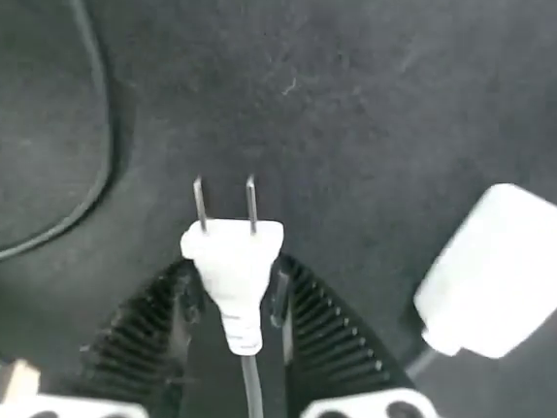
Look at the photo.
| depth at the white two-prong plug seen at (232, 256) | 12 cm |
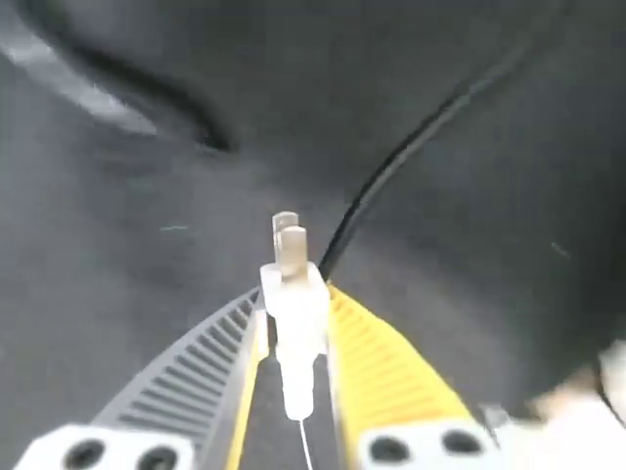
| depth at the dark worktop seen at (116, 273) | 17 cm |
